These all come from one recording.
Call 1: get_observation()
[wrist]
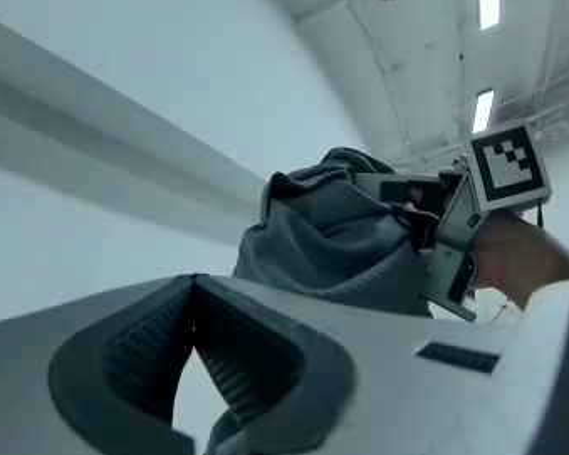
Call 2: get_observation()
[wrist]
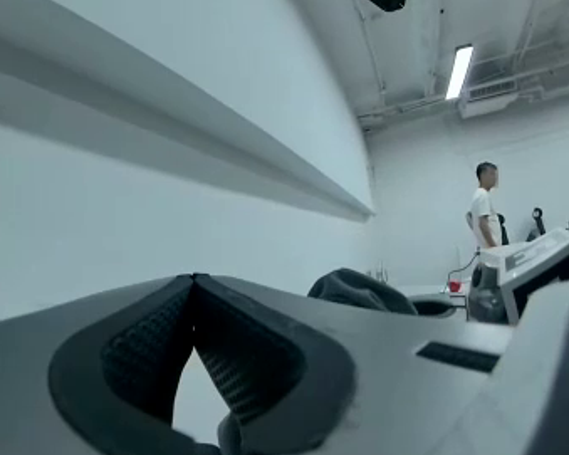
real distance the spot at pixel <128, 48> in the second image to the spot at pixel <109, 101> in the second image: 15.5 centimeters.
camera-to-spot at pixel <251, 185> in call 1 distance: 68.7 centimeters.
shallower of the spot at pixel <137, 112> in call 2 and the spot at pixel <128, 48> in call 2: The spot at pixel <128, 48> in call 2.
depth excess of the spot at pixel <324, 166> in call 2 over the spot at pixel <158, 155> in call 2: 77.5 centimeters.
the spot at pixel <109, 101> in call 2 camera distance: 36.9 centimeters.
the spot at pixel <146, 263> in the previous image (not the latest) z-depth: 48.6 centimeters.
